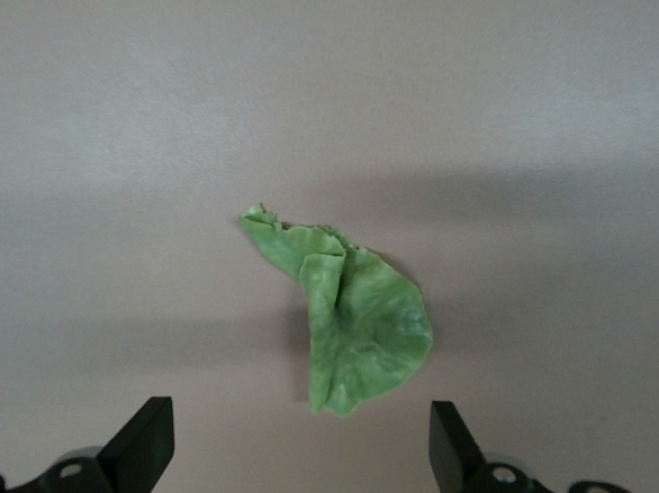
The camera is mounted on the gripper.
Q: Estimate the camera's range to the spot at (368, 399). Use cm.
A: About 28.7 centimeters from the camera.
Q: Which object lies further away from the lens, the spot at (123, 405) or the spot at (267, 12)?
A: The spot at (123, 405) is the farther one.
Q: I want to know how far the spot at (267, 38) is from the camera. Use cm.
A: Roughly 24.7 centimeters.
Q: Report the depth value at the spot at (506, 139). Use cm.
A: Roughly 25.8 centimeters.
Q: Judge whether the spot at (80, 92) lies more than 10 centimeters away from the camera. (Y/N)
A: Y
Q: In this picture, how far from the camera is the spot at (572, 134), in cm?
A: It's roughly 25.8 centimeters from the lens.
